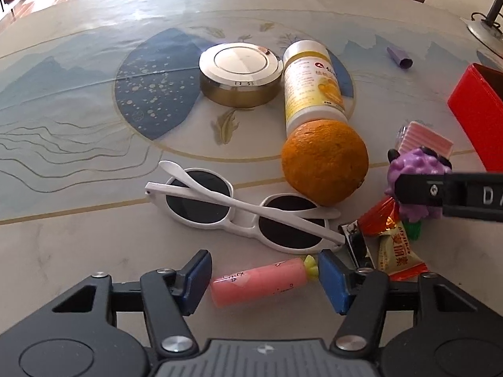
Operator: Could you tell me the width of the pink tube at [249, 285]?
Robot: 1.6 cm wide.
